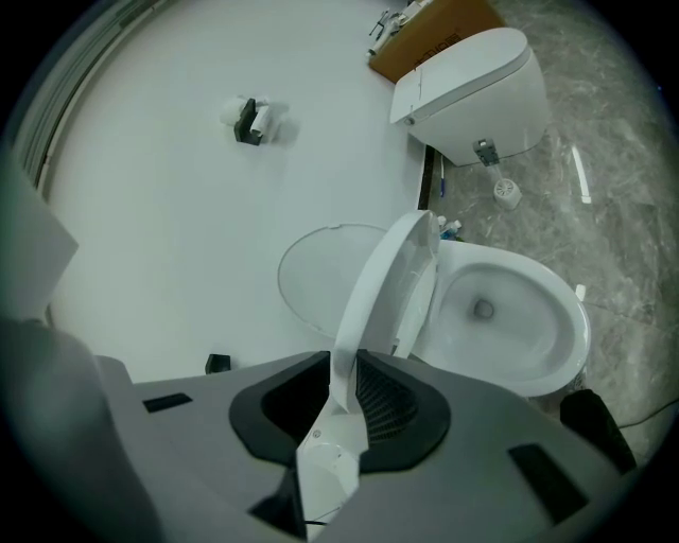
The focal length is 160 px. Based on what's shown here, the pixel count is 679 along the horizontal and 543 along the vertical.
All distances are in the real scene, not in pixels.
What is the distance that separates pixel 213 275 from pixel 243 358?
1.386 feet

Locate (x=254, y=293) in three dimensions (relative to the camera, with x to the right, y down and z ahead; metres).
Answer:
(-0.362, 0.086, 0.624)

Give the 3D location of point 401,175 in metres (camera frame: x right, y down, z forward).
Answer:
(0.348, -0.554, 0.796)

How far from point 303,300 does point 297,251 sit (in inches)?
5.09

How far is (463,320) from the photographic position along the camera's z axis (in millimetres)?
488

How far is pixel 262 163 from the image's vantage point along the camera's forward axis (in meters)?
0.531

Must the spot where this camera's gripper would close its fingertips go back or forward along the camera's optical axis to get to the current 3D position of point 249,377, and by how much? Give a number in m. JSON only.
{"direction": "back", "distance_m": 0.043}

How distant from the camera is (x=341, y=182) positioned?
67.6 centimetres

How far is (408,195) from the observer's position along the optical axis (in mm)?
842

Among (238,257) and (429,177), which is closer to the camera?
(238,257)

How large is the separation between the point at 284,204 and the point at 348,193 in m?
0.295

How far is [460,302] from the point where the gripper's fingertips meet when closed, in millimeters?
571

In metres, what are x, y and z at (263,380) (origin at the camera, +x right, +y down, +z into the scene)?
(-0.036, 0.050, 0.063)

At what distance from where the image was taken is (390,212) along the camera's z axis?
2.668 feet

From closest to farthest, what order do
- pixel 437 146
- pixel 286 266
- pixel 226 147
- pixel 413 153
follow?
pixel 286 266 < pixel 226 147 < pixel 437 146 < pixel 413 153

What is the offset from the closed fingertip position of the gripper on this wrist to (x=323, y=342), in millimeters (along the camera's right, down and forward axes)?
(-83, 311, 695)

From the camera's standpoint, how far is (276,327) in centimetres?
68.9

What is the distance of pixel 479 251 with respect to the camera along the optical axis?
32.5 cm

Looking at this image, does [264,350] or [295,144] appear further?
[264,350]

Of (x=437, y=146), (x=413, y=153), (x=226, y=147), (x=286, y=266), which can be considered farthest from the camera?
(x=413, y=153)

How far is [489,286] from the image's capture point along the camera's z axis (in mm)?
424

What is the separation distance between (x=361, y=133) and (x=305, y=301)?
84.6 cm

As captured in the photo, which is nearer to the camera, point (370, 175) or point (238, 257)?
point (238, 257)

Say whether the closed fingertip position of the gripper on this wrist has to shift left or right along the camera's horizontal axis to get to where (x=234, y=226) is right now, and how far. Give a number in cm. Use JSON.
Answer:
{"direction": "left", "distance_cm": 40.2}

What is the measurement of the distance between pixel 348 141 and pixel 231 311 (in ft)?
3.091

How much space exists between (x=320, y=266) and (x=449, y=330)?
50.0cm

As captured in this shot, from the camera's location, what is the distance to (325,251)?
412 mm
